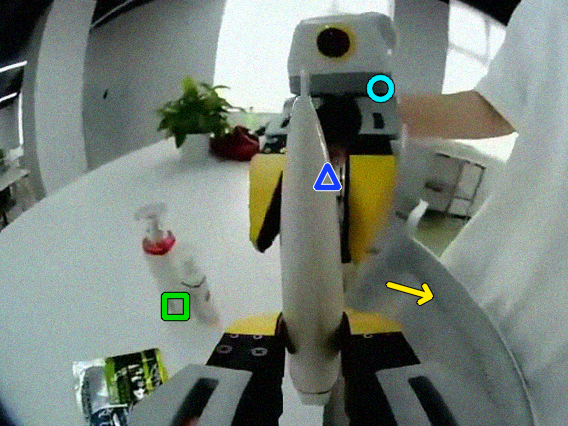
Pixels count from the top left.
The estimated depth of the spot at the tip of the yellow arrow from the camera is 197 millimeters.
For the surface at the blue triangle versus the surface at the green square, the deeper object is the surface at the green square.
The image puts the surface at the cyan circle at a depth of 137 millimeters.
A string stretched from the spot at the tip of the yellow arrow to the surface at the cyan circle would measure 205 millimeters.
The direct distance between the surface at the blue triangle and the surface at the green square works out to 302 millimeters.
